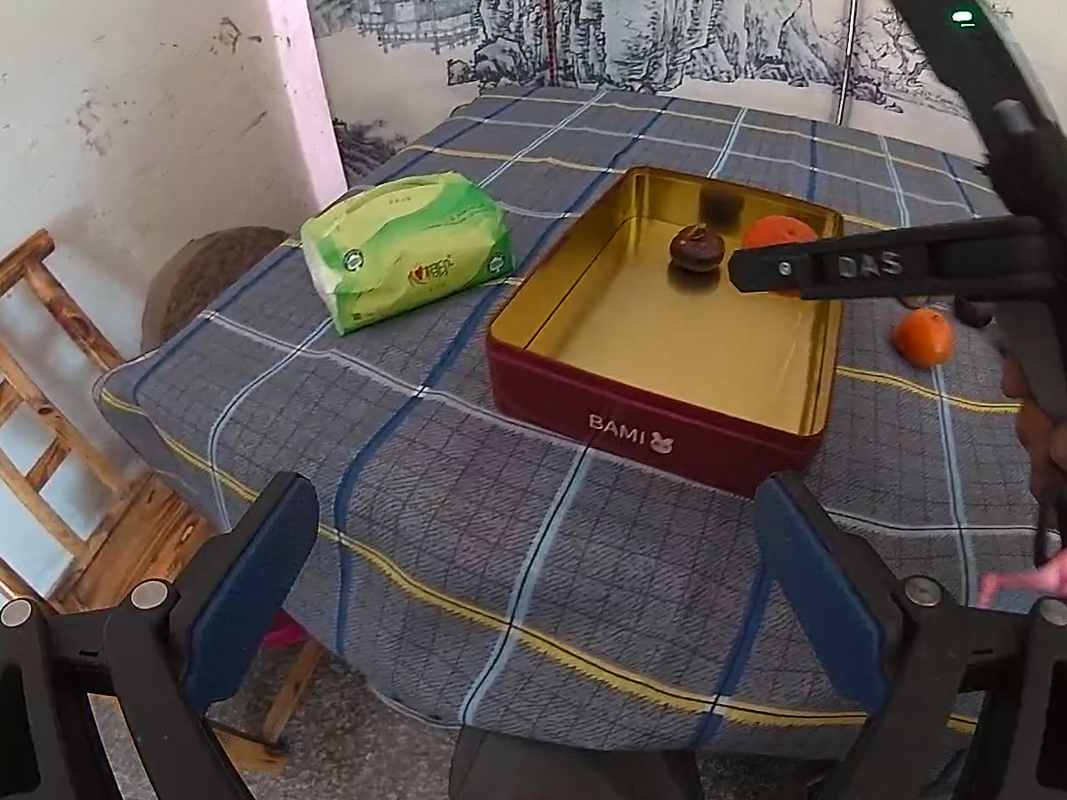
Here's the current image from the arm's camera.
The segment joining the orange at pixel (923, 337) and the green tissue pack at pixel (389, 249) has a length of 14.0 inches.
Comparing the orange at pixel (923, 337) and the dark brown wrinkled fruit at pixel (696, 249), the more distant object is the dark brown wrinkled fruit.
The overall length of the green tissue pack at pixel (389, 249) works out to 5.4 inches.
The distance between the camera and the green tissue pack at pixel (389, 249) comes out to 13.8 inches.
